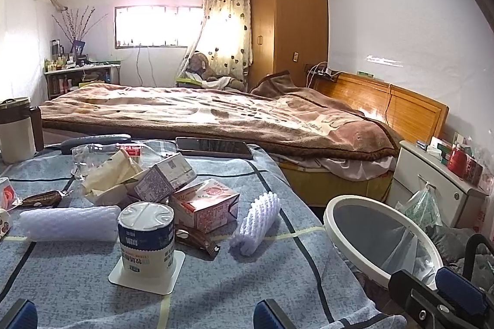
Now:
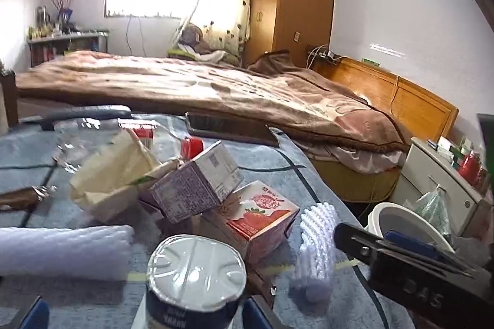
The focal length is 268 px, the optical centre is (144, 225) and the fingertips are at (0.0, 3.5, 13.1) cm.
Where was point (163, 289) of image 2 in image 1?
[124, 223]
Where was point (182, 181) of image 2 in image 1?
[150, 178]
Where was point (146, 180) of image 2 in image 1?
[131, 181]
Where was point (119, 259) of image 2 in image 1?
[110, 225]
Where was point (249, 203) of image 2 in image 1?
[201, 193]
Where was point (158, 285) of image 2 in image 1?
[122, 221]
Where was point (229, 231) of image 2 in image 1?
[182, 208]
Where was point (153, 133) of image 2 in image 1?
[140, 152]
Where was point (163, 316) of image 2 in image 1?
[125, 238]
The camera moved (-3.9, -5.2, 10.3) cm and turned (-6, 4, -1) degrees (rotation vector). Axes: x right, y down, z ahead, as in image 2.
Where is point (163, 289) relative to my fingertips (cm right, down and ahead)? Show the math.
Same point in image 1: (124, 223)
Lens distortion: small
Corrected for the turn = (124, 223) rotated by (6, -4, 1) degrees = (105, 194)
Shift in y = 194 - 289 = -95 px
Pixels from centre = 194 - 225 = -31 px
Depth = (focal length * move down - pixels from centre * move ahead) / shift = (268 * (-5.2) - (-31) * 10.3) / (-95) = (-1393.6 - (-319.3)) / (-95) = -1074.3 / (-95) = 11.3 cm
Right of the camera = (x - centre x) * depth / focal length = (163 - 144) * 11.3 / 268 = 0.8 cm
Down from the camera = (y - centre y) * depth / focal length = (289 - 225) * 11.3 / 268 = 2.7 cm
From the fingertips = (right, down, depth) - fingertips = (0.8, 2.7, 11.3) - (0.0, 3.5, 13.1) = (0.8, -0.8, -1.8) cm
If I closed now, would that point be between the fingertips? maybe
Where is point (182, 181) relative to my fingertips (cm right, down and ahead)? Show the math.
Same point in image 1: (150, 178)
Lens distortion: small
Corrected for the turn = (150, 178) rotated by (6, -4, 1) degrees = (132, 148)
Shift in x = 132 - 182 = -50 px
Pixels from centre = 132 - 144 = -12 px
Depth = (focal length * move right - pixels from centre * move ahead) / shift = (268 * (-3.9) - (-12) * 10.3) / (-50) = (-1045.2 - (-123.6)) / (-50) = -921.6 / (-50) = 18.4 cm
Right of the camera = (x - centre x) * depth / focal length = (182 - 144) * 18.4 / 268 = 2.6 cm
Down from the camera = (y - centre y) * depth / focal length = (181 - 225) * 18.4 / 268 = -3.0 cm
From the fingertips = (right, down, depth) - fingertips = (2.6, -3.0, 18.4) - (0.0, 3.5, 13.1) = (2.6, -6.5, 5.3) cm
If I closed now, would that point be between the fingertips? no
